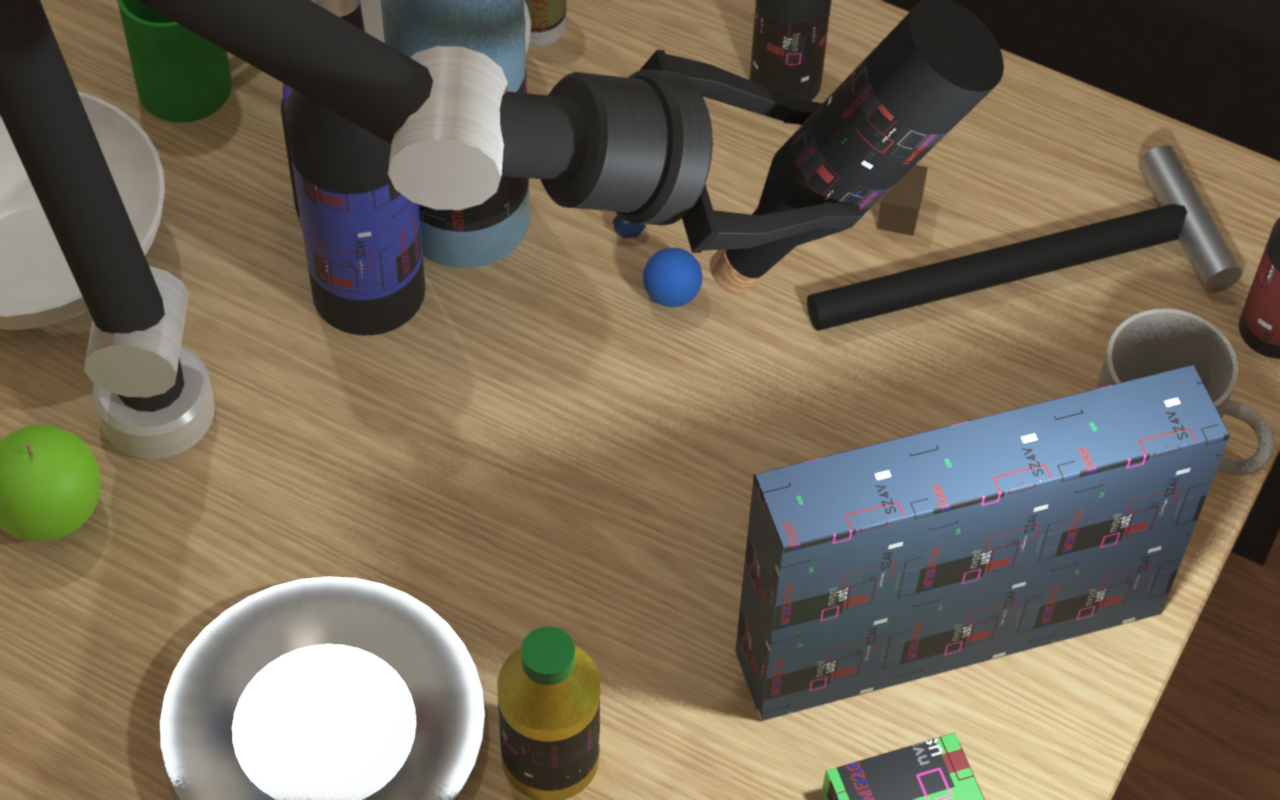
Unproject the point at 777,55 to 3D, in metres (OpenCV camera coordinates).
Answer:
(0.095, -0.238, 1.770)

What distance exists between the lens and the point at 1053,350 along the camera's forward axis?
1.70 metres

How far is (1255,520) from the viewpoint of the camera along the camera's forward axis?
2.62 metres

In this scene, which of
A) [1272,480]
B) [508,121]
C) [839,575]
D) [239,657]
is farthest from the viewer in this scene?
[1272,480]

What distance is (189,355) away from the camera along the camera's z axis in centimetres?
164.3

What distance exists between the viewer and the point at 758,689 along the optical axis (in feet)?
5.01

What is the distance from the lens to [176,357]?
1.57m

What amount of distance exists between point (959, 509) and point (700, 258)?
39.8 cm

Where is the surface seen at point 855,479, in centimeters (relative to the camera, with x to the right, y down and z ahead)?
(11.8, 4.3, 139.9)

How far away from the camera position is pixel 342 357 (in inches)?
66.40

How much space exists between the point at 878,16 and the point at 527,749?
670 mm

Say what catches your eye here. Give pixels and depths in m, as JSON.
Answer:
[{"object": "plate", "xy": [323, 699], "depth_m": 1.542}, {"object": "hammer", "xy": [1051, 253], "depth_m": 1.716}]

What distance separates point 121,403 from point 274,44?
43.2 centimetres

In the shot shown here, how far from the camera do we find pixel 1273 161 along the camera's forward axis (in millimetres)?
1795

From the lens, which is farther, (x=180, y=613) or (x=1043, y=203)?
(x=1043, y=203)

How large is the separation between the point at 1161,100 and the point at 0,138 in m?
1.02

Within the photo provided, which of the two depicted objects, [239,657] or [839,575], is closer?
[839,575]

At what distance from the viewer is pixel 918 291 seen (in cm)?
169.9
